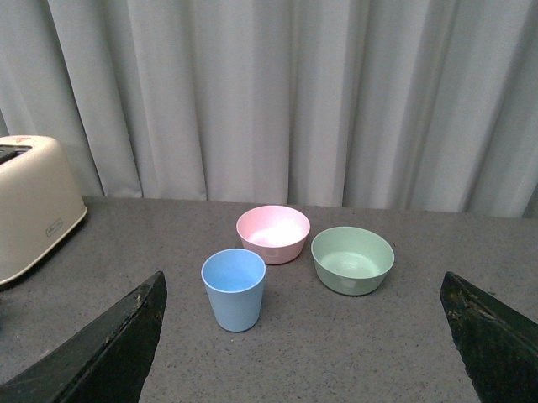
> What's the remaining forward stroke to the cup seen at column 234, row 272? Round it.
roughly 27 cm
> Q: lateral offset of the cup seen at column 234, row 272 from the end effector's fingertips. Round it.
left 6 cm
